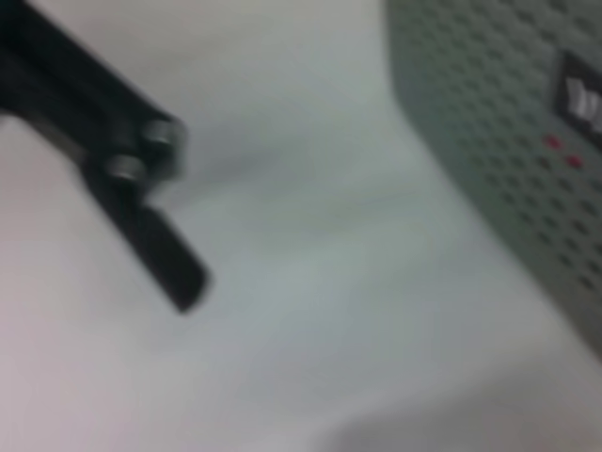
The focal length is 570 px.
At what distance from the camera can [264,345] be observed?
23.8cm

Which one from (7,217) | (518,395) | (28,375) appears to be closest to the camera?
(518,395)

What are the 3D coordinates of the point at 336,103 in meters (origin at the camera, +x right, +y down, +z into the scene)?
(0.016, -0.067, 0.305)

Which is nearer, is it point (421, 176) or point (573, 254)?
point (573, 254)

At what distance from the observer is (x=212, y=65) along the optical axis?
0.334m

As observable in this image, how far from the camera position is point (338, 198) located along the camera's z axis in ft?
0.895

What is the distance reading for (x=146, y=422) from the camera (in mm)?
228

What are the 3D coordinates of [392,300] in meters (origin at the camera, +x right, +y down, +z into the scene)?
(0.036, 0.030, 0.241)

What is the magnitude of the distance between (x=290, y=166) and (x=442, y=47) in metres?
0.104

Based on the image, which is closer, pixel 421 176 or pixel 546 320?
pixel 546 320

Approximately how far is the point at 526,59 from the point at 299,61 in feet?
0.598

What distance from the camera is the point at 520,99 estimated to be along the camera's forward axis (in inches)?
6.84

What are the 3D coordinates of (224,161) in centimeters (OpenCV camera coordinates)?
(-4.3, -3.5, 29.4)

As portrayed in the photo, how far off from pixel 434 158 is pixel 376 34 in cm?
10.9

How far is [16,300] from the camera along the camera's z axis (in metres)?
0.267

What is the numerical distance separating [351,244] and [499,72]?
0.345 ft

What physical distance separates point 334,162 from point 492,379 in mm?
125

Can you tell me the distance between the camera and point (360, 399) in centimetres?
22.1

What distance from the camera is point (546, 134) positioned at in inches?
6.68

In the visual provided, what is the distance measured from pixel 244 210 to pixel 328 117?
0.229 ft

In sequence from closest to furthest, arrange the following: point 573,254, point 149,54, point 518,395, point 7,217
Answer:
point 573,254, point 518,395, point 7,217, point 149,54

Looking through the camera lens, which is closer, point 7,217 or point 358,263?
point 358,263

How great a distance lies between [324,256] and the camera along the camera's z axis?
257mm
